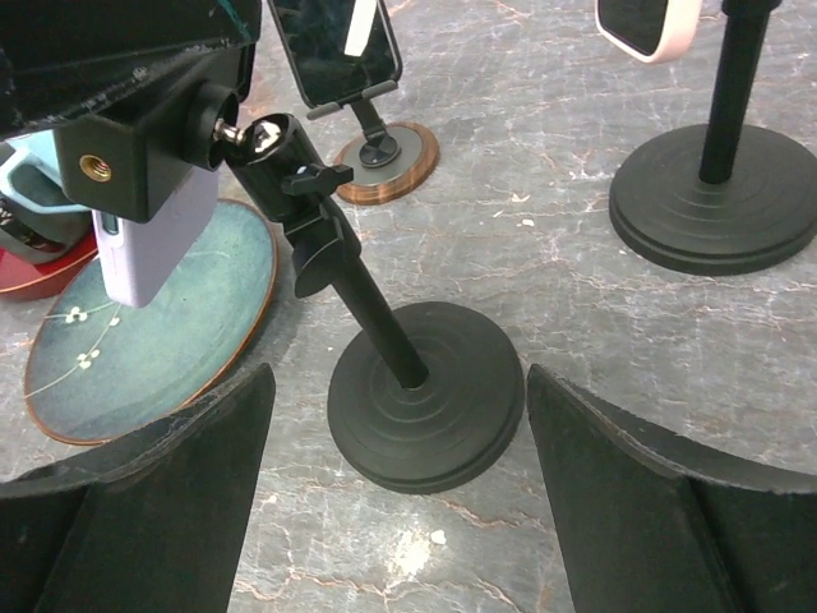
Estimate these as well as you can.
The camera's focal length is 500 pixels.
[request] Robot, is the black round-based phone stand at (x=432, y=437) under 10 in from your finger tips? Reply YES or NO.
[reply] YES
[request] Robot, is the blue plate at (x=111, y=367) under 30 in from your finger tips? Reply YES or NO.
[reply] YES
